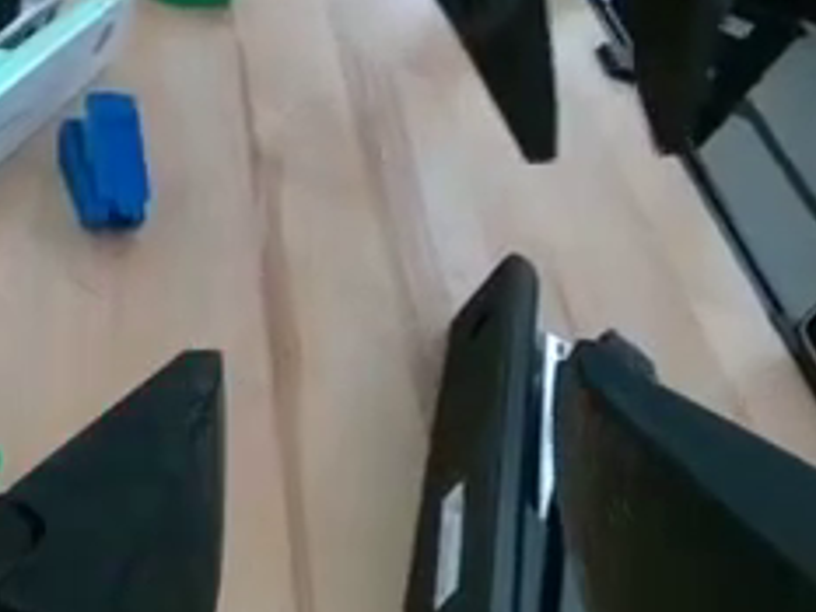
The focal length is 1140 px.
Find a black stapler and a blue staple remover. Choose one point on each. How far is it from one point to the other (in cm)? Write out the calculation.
Black stapler: at (502, 512), depth ≈ 26.2 cm
Blue staple remover: at (103, 162), depth ≈ 32.7 cm
Offset across the image ≈ 13.1 cm
Depth offset = 32.7 - 26.2 = 6.5 cm
Straight-line distance = sqrt(offset across the image^2 + depth offset^2) = sqrt(13.1^2 + 6.5^2) = 14.6 cm
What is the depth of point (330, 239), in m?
0.376
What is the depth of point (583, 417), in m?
0.097
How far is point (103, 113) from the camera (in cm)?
33.2
